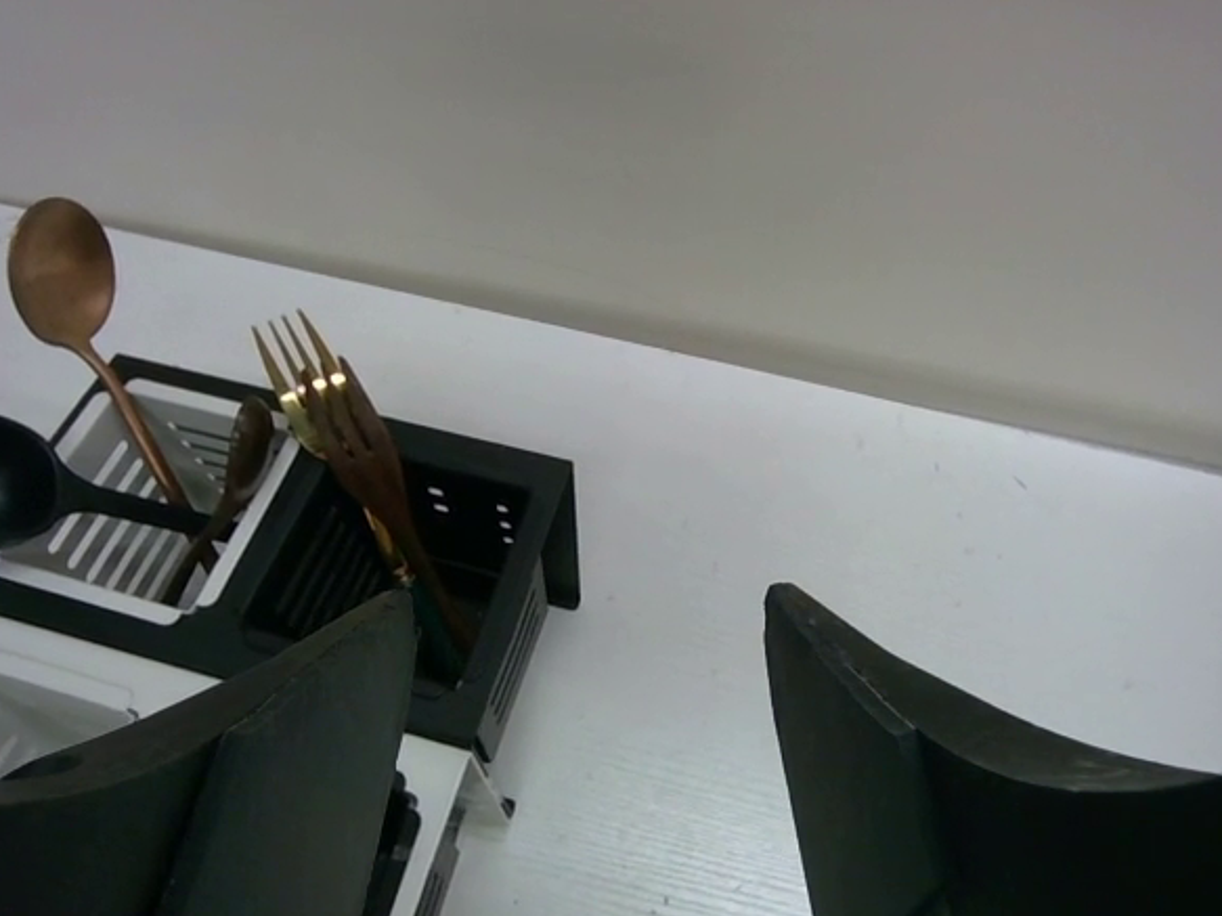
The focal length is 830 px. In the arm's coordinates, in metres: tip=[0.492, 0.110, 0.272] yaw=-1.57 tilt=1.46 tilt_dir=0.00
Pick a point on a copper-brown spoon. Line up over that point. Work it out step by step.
Copper-brown spoon: pixel (61, 267)
Spot straight below the gripper: (596, 862)
Offset right in the picture ≈ -0.192 m
Offset up in the picture ≈ 0.165 m
Picture right, in the arm's axes = (cos(yaw), sin(yaw)) = (cos(-1.57), sin(-1.57)) = (0.001, -1.000)
Picture up, in the arm's axes = (-sin(yaw), cos(yaw)) = (1.000, 0.001)
Move = offset right × picture right + offset up × picture up = -0.192 × (0.001, -1.000) + 0.165 × (1.000, 0.001) = (0.165, 0.192) m
Goal = tip + move = (0.492, 0.110) + (0.165, 0.192) = (0.657, 0.302) m
Distance to move = √(0.165² + 0.192²) = 0.253 m
Lined up already (within 0.02 m)? 0.253 ≥ 0.02, so no
